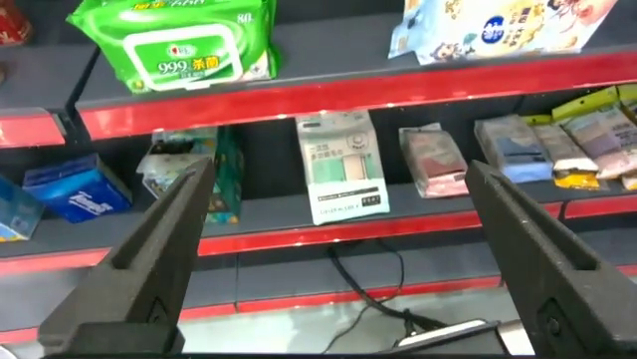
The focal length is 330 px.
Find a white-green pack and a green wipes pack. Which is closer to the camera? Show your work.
White-green pack: at (341, 164), depth ≈ 71.9 cm
Green wipes pack: at (179, 45), depth ≈ 34.7 cm
Depths: 34.7 < 71.9
Closer: green wipes pack
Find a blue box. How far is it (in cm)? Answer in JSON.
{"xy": [74, 187], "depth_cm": 65.8}
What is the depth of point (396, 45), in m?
0.417
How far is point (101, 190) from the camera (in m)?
0.688
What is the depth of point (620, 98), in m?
0.809
